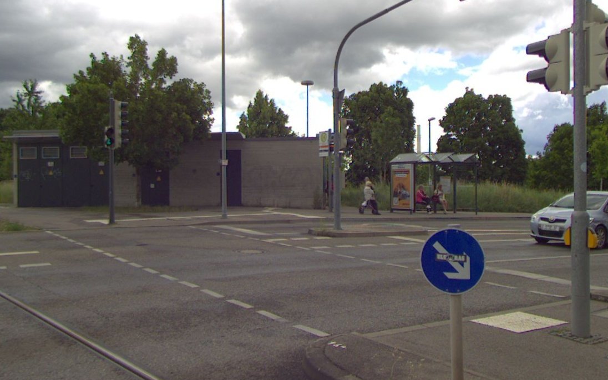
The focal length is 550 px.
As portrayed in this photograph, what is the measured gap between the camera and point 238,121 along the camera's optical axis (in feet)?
146

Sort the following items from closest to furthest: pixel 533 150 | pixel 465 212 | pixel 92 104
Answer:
pixel 92 104 < pixel 465 212 < pixel 533 150

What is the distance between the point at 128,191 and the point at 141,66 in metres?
7.63

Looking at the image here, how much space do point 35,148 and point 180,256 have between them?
2078 cm

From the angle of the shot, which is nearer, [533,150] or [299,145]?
[299,145]

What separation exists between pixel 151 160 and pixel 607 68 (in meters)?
20.2

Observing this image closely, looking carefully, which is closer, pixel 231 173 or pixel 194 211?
pixel 194 211

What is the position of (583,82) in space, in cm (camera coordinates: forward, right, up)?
(542, 271, 100)

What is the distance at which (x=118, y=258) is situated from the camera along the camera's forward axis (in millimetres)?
10728

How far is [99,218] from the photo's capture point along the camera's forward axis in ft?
63.3

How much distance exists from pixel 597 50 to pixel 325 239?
965cm

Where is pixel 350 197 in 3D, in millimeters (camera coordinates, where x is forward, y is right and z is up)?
(32468, 2697, -394)

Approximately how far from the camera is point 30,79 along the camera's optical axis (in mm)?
36575

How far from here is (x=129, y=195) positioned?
27.8 metres

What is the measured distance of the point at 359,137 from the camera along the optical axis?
130ft

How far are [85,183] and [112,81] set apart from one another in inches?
245

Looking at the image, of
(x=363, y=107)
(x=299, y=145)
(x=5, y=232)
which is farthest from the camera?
(x=363, y=107)

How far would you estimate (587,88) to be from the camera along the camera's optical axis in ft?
17.4

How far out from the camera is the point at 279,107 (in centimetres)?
4594

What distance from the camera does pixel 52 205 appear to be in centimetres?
2797

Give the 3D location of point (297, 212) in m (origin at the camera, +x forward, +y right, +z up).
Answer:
(21.61, -0.28, -0.84)

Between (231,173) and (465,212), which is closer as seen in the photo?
(465,212)

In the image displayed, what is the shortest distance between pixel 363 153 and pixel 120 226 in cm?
2705
